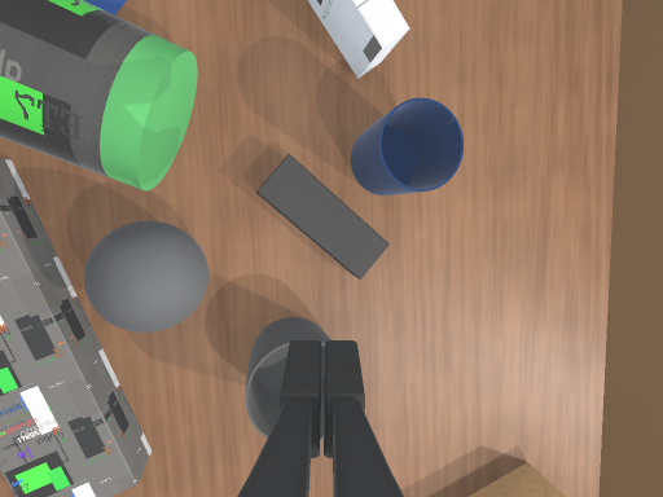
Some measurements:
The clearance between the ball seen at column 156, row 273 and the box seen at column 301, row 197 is 4 centimeters.
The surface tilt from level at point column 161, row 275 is 24 degrees.
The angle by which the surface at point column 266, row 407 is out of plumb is 3 degrees.
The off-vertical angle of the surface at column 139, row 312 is 63 degrees.
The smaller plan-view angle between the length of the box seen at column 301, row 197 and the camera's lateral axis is 41 degrees.
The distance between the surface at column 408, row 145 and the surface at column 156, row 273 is 17 centimeters.
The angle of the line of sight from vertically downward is 13 degrees.
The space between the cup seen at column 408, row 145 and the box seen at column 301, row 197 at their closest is 2 centimeters.
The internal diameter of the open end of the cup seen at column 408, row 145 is 4 centimeters.
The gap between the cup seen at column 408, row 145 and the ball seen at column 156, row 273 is 10 centimeters.
